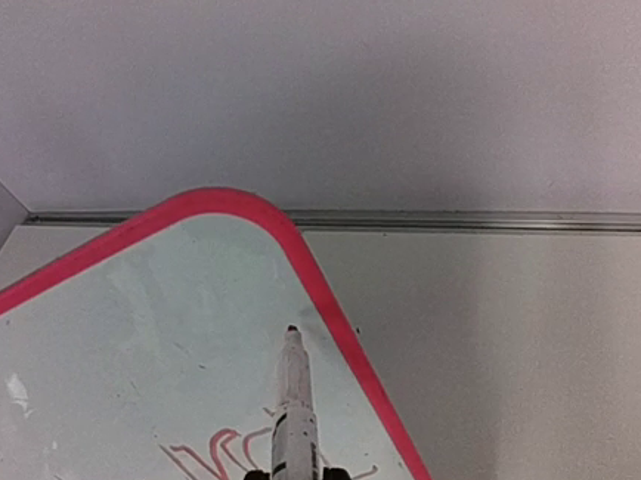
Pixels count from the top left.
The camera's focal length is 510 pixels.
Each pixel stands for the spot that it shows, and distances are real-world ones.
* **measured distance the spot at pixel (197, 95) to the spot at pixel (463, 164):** 25cm
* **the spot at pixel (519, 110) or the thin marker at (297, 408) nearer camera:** The thin marker at (297, 408)
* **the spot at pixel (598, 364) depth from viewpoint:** 32cm
